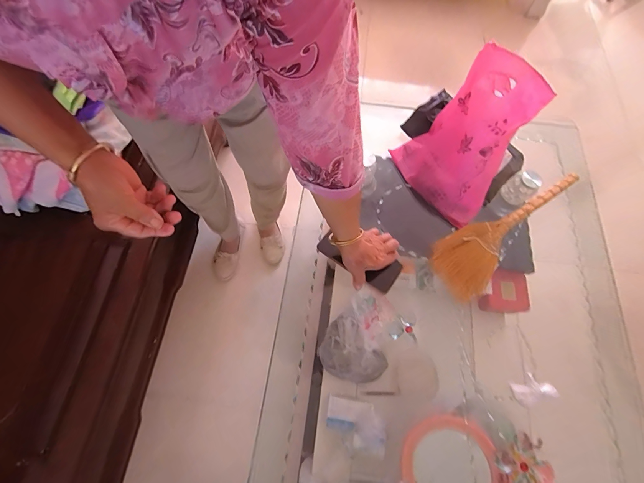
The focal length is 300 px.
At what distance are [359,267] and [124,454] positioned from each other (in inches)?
28.64

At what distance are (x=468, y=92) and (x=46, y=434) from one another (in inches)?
42.64

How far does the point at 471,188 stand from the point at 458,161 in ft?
0.190

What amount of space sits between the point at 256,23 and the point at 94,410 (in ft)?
2.528

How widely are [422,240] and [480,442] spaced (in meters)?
0.550

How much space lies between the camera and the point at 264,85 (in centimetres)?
25.7

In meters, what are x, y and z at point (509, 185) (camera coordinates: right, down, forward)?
(0.441, -0.131, 0.709)

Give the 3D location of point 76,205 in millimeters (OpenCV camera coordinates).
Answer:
(-623, -91, 750)

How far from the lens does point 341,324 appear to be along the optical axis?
70.4 cm

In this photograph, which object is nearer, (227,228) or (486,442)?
(486,442)

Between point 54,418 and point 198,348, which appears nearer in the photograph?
point 54,418

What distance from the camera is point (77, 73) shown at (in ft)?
0.853

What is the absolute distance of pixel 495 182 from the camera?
25.18 inches

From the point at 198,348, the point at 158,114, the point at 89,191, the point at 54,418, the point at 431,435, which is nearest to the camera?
the point at 89,191

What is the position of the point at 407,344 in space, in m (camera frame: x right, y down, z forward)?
(0.196, 0.237, 0.696)

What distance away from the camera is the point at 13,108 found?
304mm

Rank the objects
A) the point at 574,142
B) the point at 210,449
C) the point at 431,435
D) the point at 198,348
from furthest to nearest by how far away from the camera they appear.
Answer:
the point at 198,348
the point at 210,449
the point at 574,142
the point at 431,435

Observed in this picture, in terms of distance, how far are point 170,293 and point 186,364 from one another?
29.9 centimetres

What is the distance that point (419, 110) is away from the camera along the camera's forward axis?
0.677m

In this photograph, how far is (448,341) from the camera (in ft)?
2.305

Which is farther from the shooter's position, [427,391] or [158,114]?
[427,391]

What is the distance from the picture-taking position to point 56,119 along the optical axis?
0.326 m

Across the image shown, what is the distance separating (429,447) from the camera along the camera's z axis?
0.540 metres
